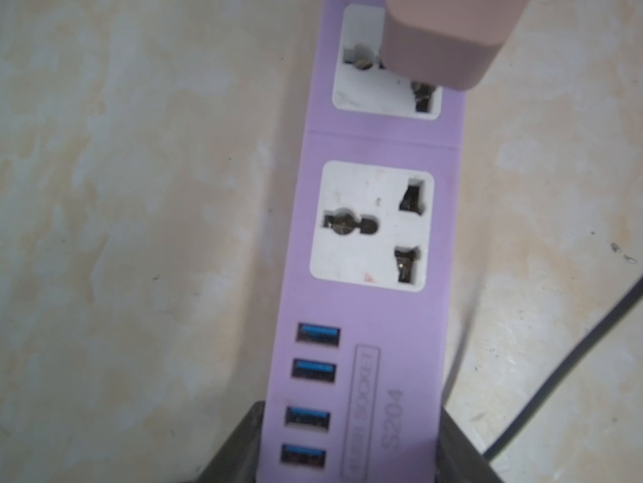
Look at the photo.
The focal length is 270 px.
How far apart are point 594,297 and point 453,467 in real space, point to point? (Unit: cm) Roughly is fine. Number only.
9
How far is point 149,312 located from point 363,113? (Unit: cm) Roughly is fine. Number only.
10
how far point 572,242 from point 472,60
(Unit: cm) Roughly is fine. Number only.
9
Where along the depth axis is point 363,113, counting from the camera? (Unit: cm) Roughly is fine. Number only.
8
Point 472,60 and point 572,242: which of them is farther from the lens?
point 572,242
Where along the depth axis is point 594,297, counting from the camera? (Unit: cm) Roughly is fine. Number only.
10
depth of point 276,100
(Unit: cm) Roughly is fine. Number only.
11
